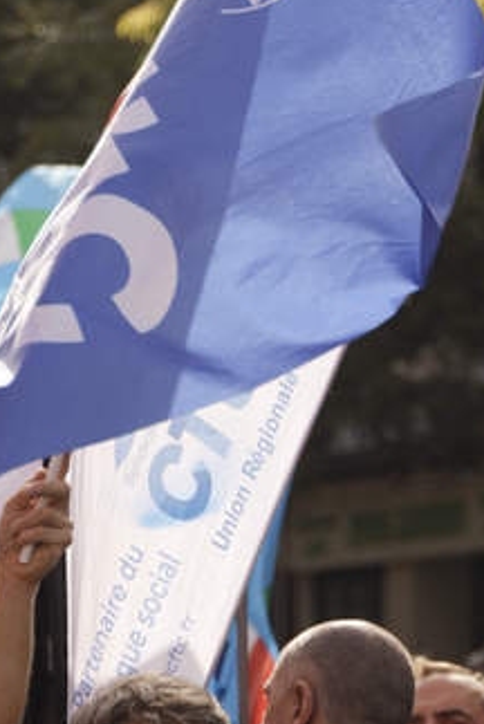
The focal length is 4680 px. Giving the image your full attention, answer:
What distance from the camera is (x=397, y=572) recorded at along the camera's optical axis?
2115 inches

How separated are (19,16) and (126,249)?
28.9 m

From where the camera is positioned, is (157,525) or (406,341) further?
(406,341)

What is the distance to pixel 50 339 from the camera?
8059 millimetres

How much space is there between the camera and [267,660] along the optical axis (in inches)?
578

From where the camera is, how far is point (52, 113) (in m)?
35.5

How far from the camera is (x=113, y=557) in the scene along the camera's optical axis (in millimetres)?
9958

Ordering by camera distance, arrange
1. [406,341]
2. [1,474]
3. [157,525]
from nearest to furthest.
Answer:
[1,474] → [157,525] → [406,341]

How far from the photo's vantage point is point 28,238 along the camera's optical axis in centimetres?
1696

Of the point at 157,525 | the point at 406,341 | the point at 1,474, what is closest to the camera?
the point at 1,474

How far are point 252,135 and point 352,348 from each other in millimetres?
29759

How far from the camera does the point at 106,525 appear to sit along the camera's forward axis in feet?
33.1

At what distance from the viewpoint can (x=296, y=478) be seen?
44.1 metres

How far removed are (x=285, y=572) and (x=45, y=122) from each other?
18.4m

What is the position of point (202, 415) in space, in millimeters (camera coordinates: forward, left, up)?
(10133, 85, -116)

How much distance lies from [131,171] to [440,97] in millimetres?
594

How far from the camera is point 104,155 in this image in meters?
8.46

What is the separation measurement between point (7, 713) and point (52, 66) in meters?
27.5

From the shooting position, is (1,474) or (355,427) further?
(355,427)

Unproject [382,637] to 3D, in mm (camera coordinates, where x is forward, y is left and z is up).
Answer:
(8469, -254, -499)

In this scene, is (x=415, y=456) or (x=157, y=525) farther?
(x=415, y=456)

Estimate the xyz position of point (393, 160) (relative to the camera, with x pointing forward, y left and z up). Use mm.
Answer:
(8554, -276, 367)

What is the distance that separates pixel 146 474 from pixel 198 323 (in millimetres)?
1772
